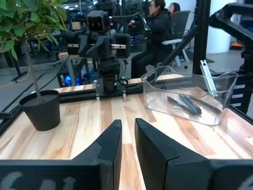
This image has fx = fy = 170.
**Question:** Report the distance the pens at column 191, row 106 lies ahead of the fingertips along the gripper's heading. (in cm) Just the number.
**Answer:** 34.1

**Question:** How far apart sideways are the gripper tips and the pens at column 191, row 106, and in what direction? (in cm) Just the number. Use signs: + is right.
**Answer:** 21.1

